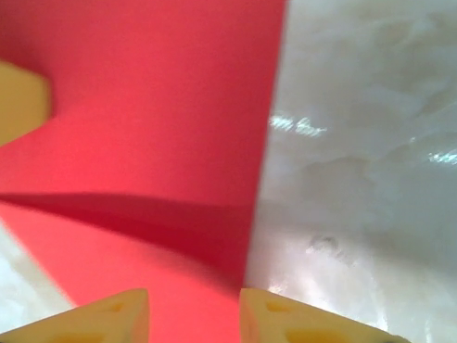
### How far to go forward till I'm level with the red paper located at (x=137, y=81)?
63 mm

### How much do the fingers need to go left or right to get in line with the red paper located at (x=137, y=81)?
left 20 mm

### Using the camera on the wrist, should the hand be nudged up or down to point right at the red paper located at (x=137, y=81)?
up

